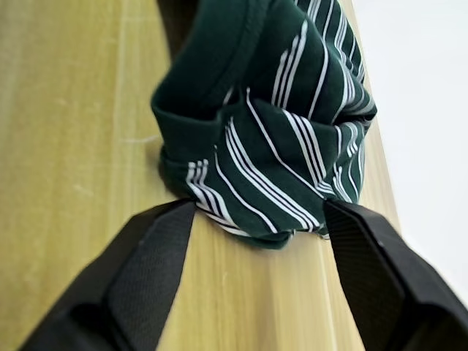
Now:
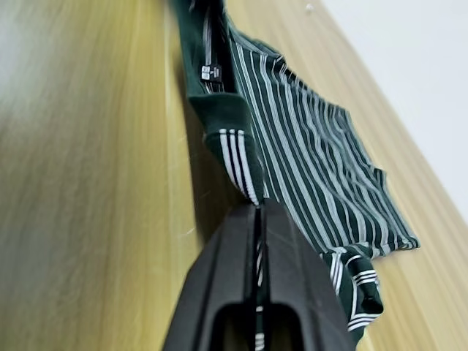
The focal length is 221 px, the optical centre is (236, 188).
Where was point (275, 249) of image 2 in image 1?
on the gripper
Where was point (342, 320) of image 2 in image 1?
on the gripper
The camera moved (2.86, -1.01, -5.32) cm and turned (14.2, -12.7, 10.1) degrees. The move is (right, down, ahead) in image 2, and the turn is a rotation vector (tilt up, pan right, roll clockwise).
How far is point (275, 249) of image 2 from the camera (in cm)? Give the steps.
In image 1: it moves with the camera, so can't triangulate
Estimated depth ≈ 6.5 cm
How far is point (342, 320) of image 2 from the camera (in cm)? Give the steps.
In image 1: it moves with the camera, so can't triangulate
Estimated depth ≈ 5.4 cm
